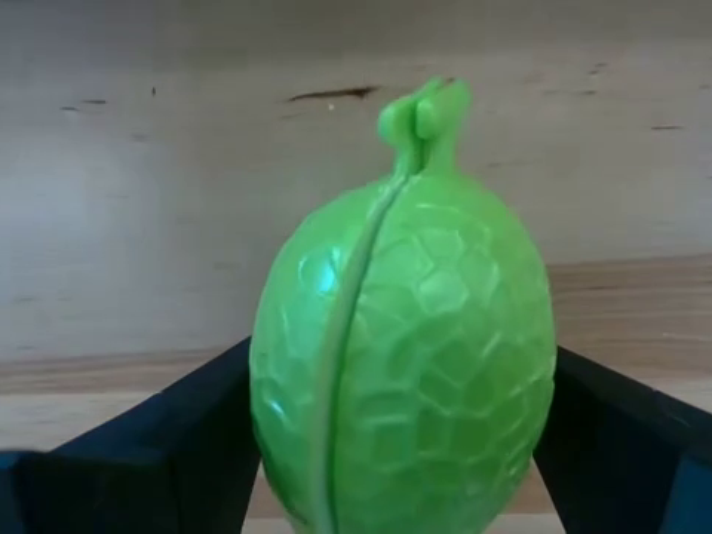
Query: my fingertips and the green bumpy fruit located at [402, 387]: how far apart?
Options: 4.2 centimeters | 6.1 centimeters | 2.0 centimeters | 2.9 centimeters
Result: 4.2 centimeters
